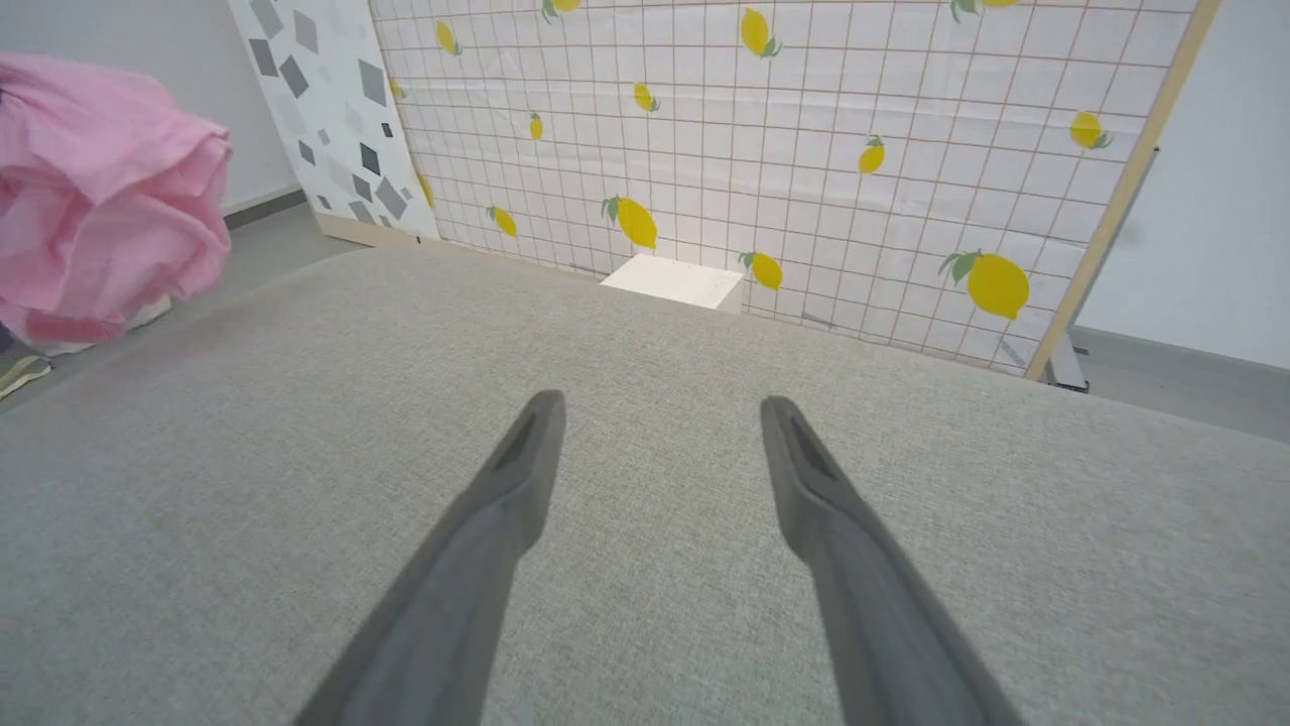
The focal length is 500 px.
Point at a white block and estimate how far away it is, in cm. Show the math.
Position in the image: (671, 280)
Edges: (616, 269), (744, 294)
Span in pixels = √((744 - 616)² + (294 - 269)²) = 130 px
Physical span ≈ 21.6 cm
Depth = focal length · physical span / span in pixels = 500 · 21.6 / 130 = 83.1 cm
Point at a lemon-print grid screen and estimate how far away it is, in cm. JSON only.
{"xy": [806, 151], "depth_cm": 65.6}
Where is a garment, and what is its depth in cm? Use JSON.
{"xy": [101, 203], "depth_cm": 24.0}
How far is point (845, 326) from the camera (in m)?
0.77
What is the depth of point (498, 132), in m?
0.89
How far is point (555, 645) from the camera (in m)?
0.16
